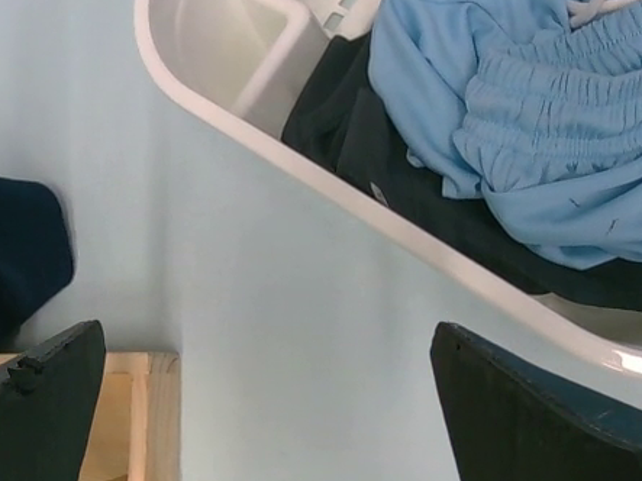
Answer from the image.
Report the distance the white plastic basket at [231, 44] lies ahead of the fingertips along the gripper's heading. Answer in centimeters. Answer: 29.1
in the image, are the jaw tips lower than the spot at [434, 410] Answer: No.
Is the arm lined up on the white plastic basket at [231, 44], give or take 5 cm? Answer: No.
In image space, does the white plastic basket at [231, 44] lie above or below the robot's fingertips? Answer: Above.
